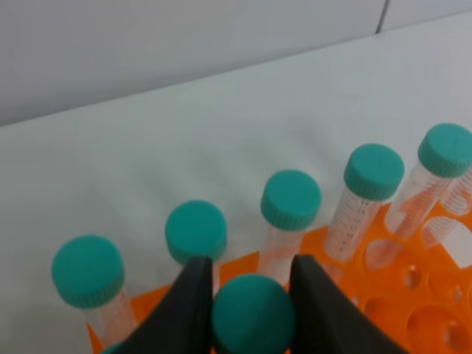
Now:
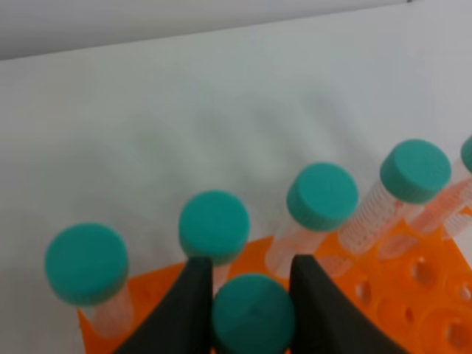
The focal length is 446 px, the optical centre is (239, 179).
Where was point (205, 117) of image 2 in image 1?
[195, 153]
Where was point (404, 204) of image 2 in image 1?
[369, 202]
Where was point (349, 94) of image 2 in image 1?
[329, 120]
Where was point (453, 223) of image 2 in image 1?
[437, 227]
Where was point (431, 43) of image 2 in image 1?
[404, 68]
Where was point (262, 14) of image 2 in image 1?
[243, 57]
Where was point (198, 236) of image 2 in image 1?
[178, 240]
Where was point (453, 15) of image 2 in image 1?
[424, 40]
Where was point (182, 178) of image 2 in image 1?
hidden
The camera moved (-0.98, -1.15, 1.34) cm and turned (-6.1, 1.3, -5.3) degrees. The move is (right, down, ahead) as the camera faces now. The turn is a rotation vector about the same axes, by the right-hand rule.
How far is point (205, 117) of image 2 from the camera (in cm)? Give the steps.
Same point in image 1: (195, 153)
Lens distortion: small
With the camera's turn undone = (195, 153) rotated by (6.1, -1.3, 5.3) degrees = (189, 100)
Parallax in y = 100 − 117 = -17 px
Pixels from centre = 100 − 179 = -79 px
Depth = (focal length × move down − pixels from centre × move ahead) ÷ parallax = (446 × (-1.15) − (-79) × 1.34) ÷ (-17) = (-512.9 − (-105.86)) ÷ (-17) = -407.04 ÷ (-17) = 23.9 cm
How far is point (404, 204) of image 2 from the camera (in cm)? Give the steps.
Same point in image 1: (369, 202)
Lens distortion: small
With the camera's turn undone = (369, 202) rotated by (6.1, -1.3, 5.3) degrees = (357, 166)
Parallax in x = 357 − 404 = -47 px
Pixels from centre = 357 − 239 = 118 px
Depth = (focal length × move right − pixels from centre × move ahead) ÷ parallax = (446 × (-0.98) − 118 × 1.34) ÷ (-47) = (-437.08 − 158.12) ÷ (-47) = -595.2 ÷ (-47) = 12.7 cm
